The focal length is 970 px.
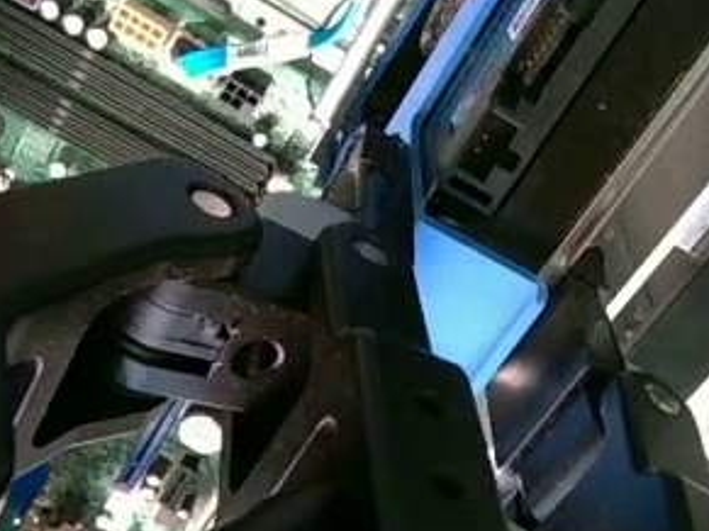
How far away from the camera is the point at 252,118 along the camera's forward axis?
0.356 meters

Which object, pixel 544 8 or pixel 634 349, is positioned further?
pixel 634 349

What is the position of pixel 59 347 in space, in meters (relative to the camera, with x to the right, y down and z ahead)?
(-0.028, 0.008, 0.093)

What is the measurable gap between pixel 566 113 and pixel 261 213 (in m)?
0.053

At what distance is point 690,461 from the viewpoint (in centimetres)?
11.1

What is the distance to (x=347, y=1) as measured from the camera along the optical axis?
0.936ft

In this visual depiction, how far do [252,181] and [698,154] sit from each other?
186mm

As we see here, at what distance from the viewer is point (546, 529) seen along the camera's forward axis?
0.120 metres

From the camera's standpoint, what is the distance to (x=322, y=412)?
0.304ft

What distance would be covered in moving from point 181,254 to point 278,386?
22 mm

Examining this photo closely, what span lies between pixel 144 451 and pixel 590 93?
0.320 m

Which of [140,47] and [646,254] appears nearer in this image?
[646,254]

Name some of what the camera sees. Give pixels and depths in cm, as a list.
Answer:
- disk [478,308]: 15.3 cm

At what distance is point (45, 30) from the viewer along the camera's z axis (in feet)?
1.133

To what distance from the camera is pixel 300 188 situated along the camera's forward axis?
366 mm

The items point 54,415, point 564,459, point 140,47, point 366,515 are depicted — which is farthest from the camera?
point 140,47

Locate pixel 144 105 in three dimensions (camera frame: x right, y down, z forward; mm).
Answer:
(-76, -58, 356)

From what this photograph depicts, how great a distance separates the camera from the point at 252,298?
0.108m
